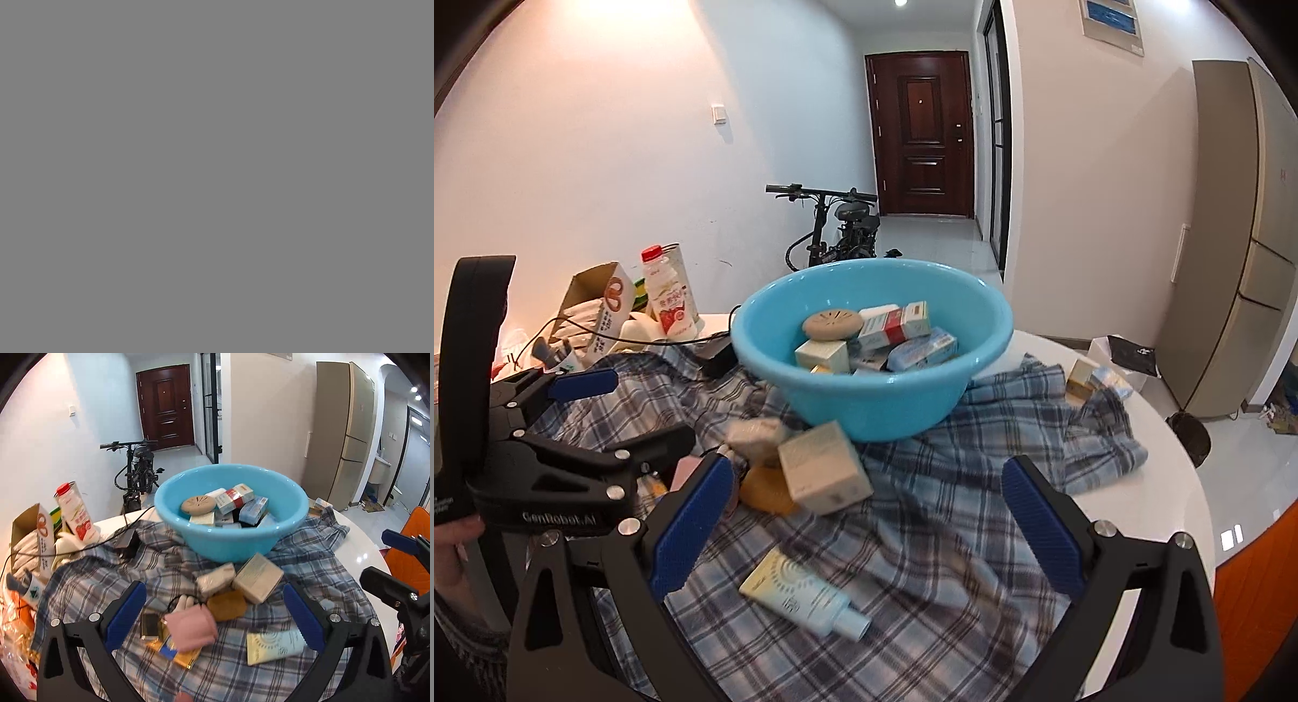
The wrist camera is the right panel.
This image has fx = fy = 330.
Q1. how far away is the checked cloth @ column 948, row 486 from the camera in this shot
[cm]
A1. It's about 29.6 centimeters away.

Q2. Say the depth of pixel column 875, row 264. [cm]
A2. About 46.9 centimeters from the camera.

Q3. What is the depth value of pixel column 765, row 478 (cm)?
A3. 29.9 centimeters.

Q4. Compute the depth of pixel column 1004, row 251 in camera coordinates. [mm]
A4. About 2360 millimeters.

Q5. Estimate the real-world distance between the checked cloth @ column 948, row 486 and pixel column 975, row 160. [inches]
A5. My estimate is 156.9 inches.

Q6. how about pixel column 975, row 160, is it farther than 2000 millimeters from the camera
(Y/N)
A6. Y

